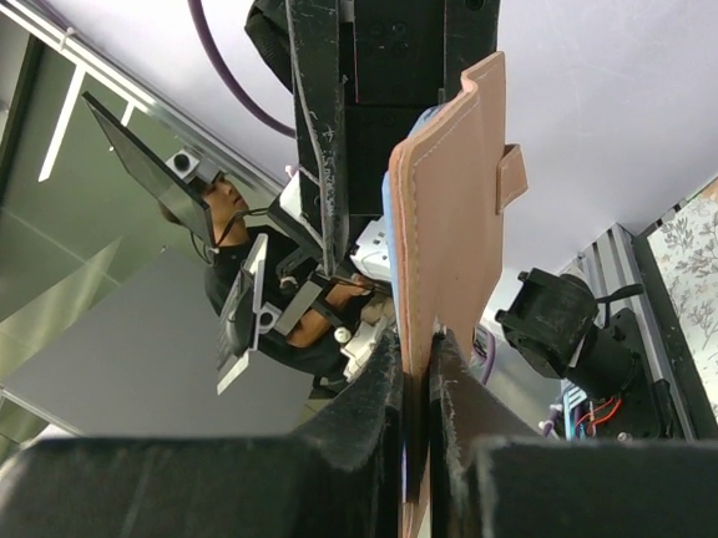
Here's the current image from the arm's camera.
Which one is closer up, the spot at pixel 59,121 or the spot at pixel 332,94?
The spot at pixel 332,94.
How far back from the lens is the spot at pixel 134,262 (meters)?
3.27 m.
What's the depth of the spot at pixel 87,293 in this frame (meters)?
3.49 m.
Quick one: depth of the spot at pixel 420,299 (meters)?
0.11 m.
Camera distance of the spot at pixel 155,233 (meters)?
3.12 m.
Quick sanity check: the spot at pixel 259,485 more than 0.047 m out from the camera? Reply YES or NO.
NO.
